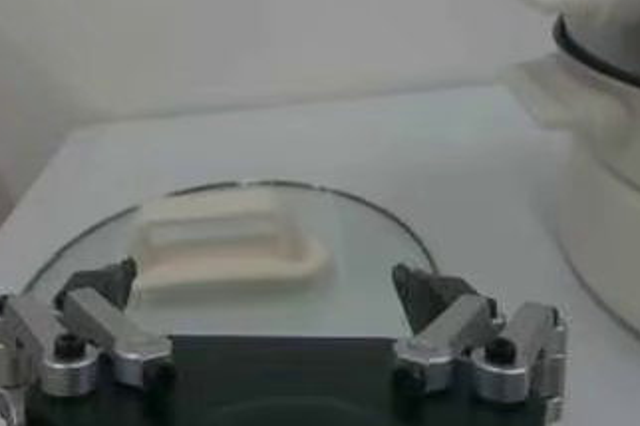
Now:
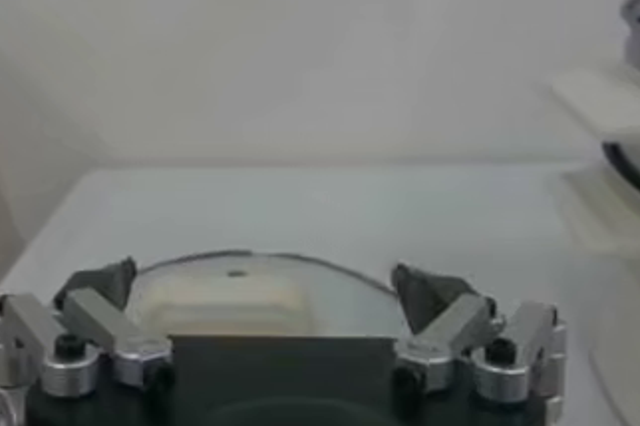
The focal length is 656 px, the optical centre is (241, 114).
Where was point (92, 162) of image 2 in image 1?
[79, 120]
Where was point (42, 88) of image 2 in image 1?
[24, 51]
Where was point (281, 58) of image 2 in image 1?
[254, 3]
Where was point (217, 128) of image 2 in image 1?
[198, 76]
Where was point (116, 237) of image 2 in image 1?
[104, 191]
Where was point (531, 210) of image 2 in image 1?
[502, 125]
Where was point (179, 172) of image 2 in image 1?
[164, 122]
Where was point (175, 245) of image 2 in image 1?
[165, 185]
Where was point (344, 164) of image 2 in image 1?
[323, 101]
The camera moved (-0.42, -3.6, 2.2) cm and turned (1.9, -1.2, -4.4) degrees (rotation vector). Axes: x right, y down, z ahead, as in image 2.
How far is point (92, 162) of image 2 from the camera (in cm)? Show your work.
Match in image 1: (79, 120)
Lens distortion: small
Corrected for the turn = (79, 120) rotated by (-1.9, 1.2, 4.4) degrees = (93, 130)
Disparity in y = 130 − 162 = -32 px
Pixels from centre = 130 − 114 = 16 px
Depth = (focal length × move down − pixels from centre × move ahead) ÷ disparity = (656 × (-3.6) − 16 × 2.2) ÷ (-32) = (-2361.6 − 35.2) ÷ (-32) = -2396.8 ÷ (-32) = 74.9 cm
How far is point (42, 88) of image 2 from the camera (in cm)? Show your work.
Match in image 1: (24, 51)
Lens distortion: small
Corrected for the turn = (24, 51) rotated by (-1.9, 1.2, 4.4) degrees = (44, 57)
Disparity in y = 57 − 88 = -31 px
Pixels from centre = 57 − 114 = -57 px
Depth = (focal length × move down − pixels from centre × move ahead) ÷ disparity = (656 × (-3.6) − (-57) × 2.2) ÷ (-31) = (-2361.6 − (-125.4)) ÷ (-31) = -2236.2 ÷ (-31) = 72.1 cm
